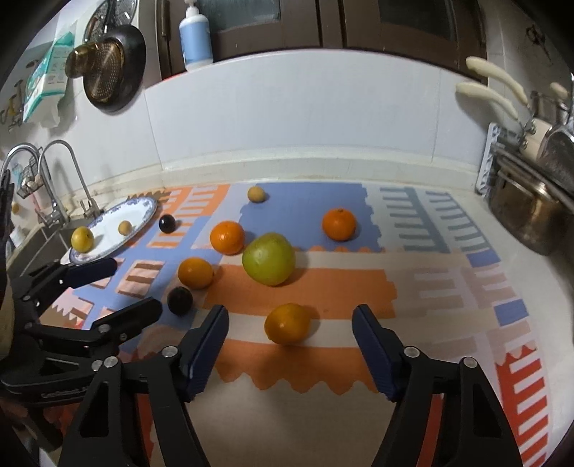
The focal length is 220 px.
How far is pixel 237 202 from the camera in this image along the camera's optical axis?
353mm

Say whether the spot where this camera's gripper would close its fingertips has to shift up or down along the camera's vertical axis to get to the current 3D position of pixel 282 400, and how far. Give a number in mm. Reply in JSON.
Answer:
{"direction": "down", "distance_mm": 72}

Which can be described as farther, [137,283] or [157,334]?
[137,283]

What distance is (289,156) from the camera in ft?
1.28

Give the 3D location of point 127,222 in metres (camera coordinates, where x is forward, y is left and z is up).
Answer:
(0.304, 0.281, 0.043)

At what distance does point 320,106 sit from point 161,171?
0.37 m

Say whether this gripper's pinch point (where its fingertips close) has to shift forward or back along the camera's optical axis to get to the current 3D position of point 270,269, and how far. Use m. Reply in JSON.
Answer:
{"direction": "forward", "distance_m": 0.061}

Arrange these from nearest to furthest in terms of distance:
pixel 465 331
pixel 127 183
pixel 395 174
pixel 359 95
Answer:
pixel 465 331
pixel 359 95
pixel 395 174
pixel 127 183

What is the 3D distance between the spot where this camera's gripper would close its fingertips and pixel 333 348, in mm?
62

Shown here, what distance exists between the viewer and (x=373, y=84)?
0.29 meters

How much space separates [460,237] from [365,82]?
0.963 feet

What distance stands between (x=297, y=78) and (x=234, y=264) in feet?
1.05

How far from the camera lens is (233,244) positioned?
0.24 meters

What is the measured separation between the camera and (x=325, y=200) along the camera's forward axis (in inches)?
13.13

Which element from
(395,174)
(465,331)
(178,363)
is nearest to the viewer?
(178,363)

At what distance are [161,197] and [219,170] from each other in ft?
0.46

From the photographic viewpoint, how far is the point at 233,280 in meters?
0.22

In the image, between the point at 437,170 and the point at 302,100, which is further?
the point at 437,170

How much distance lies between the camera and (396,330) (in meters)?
0.16

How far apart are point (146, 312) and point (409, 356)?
14.9cm

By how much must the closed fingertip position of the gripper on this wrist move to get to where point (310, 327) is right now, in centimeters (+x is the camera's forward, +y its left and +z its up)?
(4.7, -1.6, -3.1)

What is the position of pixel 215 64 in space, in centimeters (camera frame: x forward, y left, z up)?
(28.2, 13.7, 33.1)

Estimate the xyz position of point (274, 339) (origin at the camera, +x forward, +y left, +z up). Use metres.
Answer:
(0.156, 0.012, -0.070)

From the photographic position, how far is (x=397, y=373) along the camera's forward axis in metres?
0.06

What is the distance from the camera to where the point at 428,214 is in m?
0.29

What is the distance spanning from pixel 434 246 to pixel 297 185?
24.2cm

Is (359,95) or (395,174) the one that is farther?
(395,174)
